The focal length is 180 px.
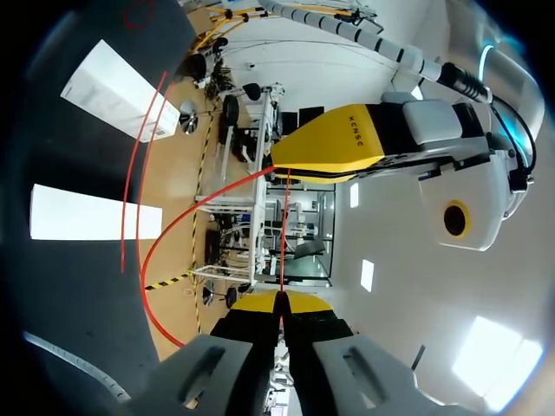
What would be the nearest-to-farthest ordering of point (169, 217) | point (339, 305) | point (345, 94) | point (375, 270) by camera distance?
point (169, 217) → point (345, 94) → point (375, 270) → point (339, 305)

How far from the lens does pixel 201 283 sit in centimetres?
201.3

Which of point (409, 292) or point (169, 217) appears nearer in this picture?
point (169, 217)

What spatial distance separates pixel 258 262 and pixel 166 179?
3.839ft

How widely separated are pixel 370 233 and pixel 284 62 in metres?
3.396

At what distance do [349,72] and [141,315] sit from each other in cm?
329.7

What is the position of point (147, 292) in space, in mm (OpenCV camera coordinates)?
(-1085, 650, 1074)

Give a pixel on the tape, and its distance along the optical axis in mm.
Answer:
[194, 245], 1893 mm

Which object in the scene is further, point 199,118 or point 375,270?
point 375,270

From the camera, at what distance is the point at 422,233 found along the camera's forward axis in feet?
5.572

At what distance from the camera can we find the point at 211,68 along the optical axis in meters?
1.516

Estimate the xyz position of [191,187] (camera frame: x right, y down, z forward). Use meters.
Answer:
(-0.985, -0.265, 1.799)

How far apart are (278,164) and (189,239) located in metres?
2.008

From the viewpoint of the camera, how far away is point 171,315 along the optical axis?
1327mm

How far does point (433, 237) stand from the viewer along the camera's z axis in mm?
1483

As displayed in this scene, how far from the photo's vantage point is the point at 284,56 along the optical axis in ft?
6.170

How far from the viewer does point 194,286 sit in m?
1.837

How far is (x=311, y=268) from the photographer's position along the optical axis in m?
5.848
